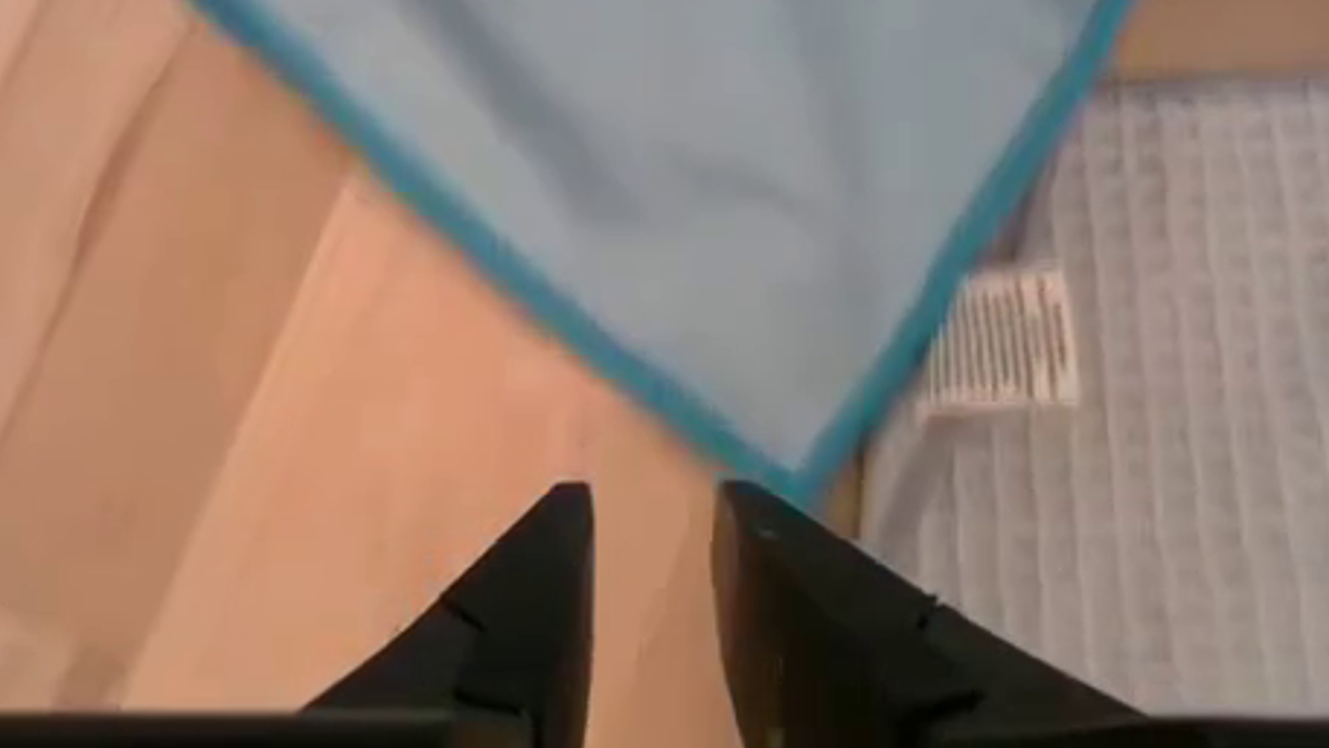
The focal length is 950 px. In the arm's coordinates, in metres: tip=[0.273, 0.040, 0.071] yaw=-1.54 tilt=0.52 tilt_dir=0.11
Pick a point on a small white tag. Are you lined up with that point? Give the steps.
Small white tag: at (1004, 356)
Spot straight below the gripper: (627, 541)
Error right in the picture ~ 0.072 m
Error up in the picture ~ 0.035 m
Picture right, in the arm's axes = (cos(yaw), sin(yaw)) = (cos(-1.54), sin(-1.54)) = (0.031, -1.000)
Picture up, in the arm's axes = (-sin(yaw), cos(yaw)) = (1.000, 0.031)
Move = error right * picture right + error up * picture up = 0.072 * (0.031, -1.000) + 0.035 * (1.000, 0.031) = (0.037, -0.071) m
Target = tip + move = (0.273, 0.040) + (0.037, -0.071) = (0.310, -0.031) m
Distance to move = sqrt(0.037**2 + (-0.071)**2) = 0.080 m
Lined up (within 0.02 m)? 0.080 >= 0.02, so no
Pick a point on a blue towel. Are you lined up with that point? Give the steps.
Blue towel: at (702, 62)
Spot straight below the gripper: (627, 541)
Error right in the picture ~ 0.016 m
Error up in the picture ~ 0.098 m
Picture right, in the arm's axes = (cos(yaw), sin(yaw)) = (cos(-1.54), sin(-1.54)) = (0.031, -1.000)
Picture up, in the arm's axes = (-sin(yaw), cos(yaw)) = (1.000, 0.031)
Move = error right * picture right + error up * picture up = 0.016 * (0.031, -1.000) + 0.098 * (1.000, 0.031) = (0.098, -0.013) m
Target = tip + move = (0.273, 0.040) + (0.098, -0.013) = (0.371, 0.027) m
Distance to move = sqrt(0.098**2 + (-0.013)**2) = 0.099 m
Lined up (within 0.02 m)? 0.099 >= 0.02, so no
